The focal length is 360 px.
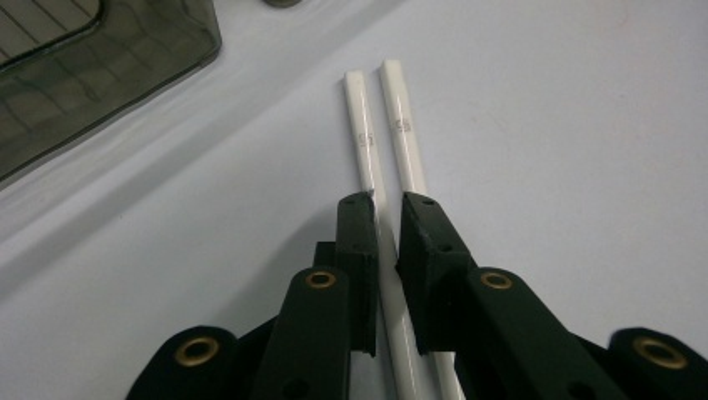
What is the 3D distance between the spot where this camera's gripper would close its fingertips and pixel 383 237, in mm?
14

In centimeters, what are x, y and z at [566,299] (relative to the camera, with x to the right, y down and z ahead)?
(6.9, 3.2, 11.7)

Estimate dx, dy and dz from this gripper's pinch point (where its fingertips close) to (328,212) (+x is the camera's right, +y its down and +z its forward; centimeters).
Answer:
(-1.8, -0.3, 0.7)

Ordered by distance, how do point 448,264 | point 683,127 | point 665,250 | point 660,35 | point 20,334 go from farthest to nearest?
1. point 660,35
2. point 683,127
3. point 665,250
4. point 20,334
5. point 448,264

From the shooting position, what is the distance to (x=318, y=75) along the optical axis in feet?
0.47

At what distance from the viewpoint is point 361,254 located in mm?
75

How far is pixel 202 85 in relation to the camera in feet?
0.44

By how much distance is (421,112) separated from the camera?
0.465 feet

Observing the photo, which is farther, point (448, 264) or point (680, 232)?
point (680, 232)

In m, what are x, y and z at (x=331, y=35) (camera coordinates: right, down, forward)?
(-0.009, -0.070, 0.153)

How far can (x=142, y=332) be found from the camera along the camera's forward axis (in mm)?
99

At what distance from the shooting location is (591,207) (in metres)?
0.13

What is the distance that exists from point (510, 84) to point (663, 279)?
0.09 meters

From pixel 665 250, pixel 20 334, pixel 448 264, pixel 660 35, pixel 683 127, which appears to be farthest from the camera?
pixel 660 35

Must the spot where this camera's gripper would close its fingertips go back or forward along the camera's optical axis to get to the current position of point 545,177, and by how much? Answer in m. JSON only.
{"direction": "forward", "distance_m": 0.022}

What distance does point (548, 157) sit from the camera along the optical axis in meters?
0.14

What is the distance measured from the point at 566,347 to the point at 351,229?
47mm

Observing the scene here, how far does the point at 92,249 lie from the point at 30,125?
0.04 meters

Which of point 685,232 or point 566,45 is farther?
point 566,45

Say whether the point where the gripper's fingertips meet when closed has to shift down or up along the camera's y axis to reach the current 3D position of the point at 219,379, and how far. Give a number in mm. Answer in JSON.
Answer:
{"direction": "down", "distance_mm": 18}

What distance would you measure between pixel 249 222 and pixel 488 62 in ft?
0.40

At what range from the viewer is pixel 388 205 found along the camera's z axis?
106 mm

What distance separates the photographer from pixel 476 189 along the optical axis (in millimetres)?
130

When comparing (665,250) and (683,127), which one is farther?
(683,127)

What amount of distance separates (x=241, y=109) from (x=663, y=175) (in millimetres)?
166

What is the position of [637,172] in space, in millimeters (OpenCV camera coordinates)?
(111, -11, 141)

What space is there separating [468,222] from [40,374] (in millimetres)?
129
